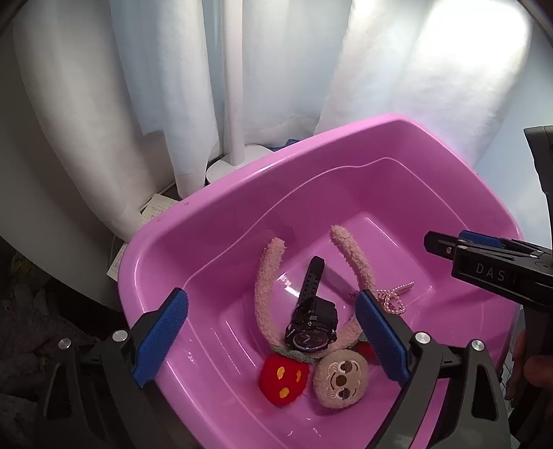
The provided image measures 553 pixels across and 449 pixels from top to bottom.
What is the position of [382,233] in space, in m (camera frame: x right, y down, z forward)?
(0.182, 0.015, 0.352)

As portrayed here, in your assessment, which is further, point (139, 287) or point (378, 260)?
point (378, 260)

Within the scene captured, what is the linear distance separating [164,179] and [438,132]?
44.9 centimetres

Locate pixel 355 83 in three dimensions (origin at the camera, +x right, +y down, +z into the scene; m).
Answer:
(0.123, -0.219, 0.278)

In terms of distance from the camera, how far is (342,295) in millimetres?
293

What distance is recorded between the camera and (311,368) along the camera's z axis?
22.5 cm

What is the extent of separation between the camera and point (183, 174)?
0.314 metres

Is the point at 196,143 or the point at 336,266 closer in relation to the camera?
the point at 196,143

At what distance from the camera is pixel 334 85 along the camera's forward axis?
28.0 cm

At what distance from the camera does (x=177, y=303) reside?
0.313ft

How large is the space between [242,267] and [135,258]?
12.7cm

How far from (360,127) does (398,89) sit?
0.373ft

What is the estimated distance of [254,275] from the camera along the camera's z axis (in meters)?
0.263

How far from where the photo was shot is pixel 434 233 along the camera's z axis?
15.8 cm

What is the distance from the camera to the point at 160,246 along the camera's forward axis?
12.6 centimetres

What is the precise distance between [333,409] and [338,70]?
45.5 centimetres

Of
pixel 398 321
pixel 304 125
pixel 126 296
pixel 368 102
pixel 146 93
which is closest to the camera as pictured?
pixel 398 321
